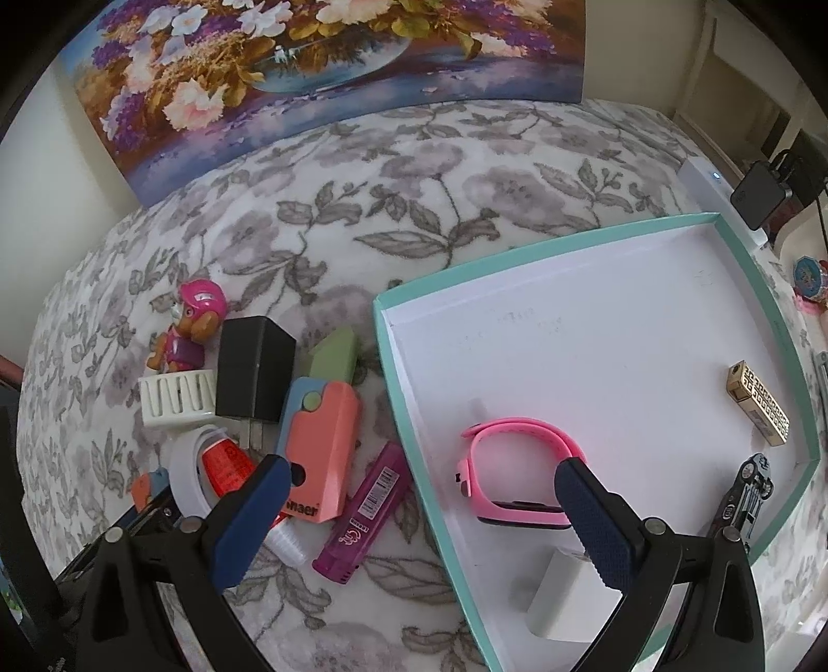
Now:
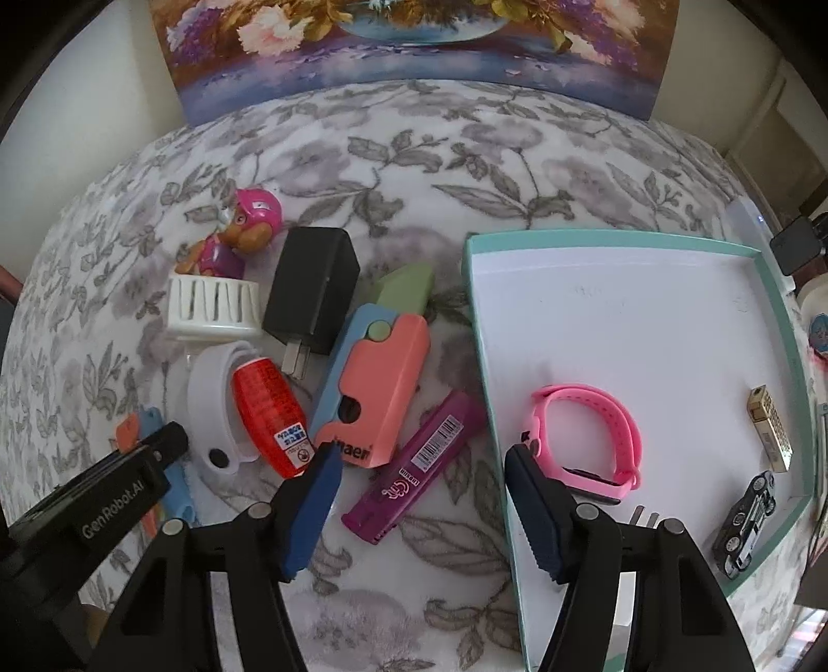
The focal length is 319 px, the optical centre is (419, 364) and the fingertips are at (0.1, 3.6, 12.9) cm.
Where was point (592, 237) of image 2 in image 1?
[516, 256]
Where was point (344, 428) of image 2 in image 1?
[295, 490]
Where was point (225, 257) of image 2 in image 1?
[184, 348]
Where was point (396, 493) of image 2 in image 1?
[350, 539]
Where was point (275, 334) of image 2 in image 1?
[228, 417]
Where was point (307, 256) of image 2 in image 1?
[239, 347]
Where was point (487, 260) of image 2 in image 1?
[403, 310]
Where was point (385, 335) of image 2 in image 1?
[317, 404]
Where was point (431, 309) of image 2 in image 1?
[361, 368]
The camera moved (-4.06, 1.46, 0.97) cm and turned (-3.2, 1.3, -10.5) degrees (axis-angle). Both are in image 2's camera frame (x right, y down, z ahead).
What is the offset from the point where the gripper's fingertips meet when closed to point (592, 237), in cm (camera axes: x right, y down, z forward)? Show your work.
In image 1: (516, 256)
Lens distortion: too large to triangulate
Depth by eye ≈ 14.3 cm
Right of the camera ≈ 9.3 cm
Down from the camera ≈ -6.8 cm
Offset = (right, down, depth) - fingertips = (9.3, -6.8, 14.3) - (0.1, 3.6, 12.9) = (9.2, -10.4, 1.4) cm
Between the fingers? no
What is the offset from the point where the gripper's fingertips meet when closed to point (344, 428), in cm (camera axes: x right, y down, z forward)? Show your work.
In image 1: (295, 490)
Lens distortion: too large to triangulate
Depth by eye ≈ 12.7 cm
Right of the camera = (x - centre x) · depth / focal length = (344 - 419) · 12.7 / 319 = -3.0 cm
Down from the camera = (y - centre y) · depth / focal length = (428 - 364) · 12.7 / 319 = 2.5 cm
Offset = (right, down, depth) - fingertips = (-3.0, 2.5, 12.7) - (0.1, 3.6, 12.9) = (-3.1, -1.1, -0.2) cm
Between the fingers? maybe
